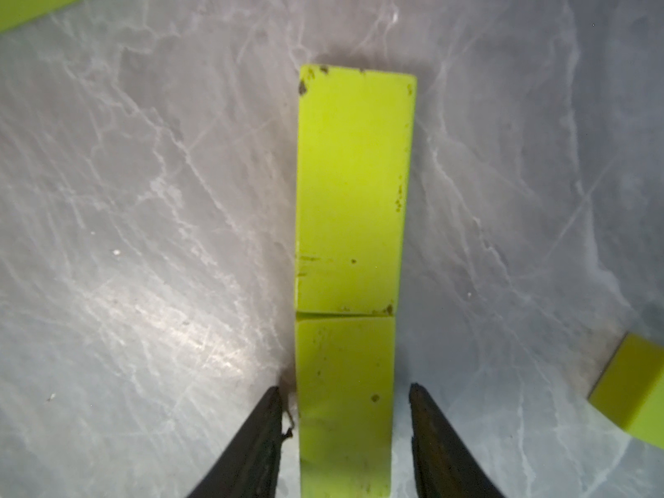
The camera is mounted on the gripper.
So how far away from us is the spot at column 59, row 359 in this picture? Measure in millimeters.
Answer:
around 97 mm
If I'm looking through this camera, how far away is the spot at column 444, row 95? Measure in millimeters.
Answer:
around 85 mm
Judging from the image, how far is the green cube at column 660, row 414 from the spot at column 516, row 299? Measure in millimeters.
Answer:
around 59 mm
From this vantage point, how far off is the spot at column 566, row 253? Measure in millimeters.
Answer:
around 95 mm
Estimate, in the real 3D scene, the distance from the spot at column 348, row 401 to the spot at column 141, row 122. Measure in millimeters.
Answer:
around 98 mm
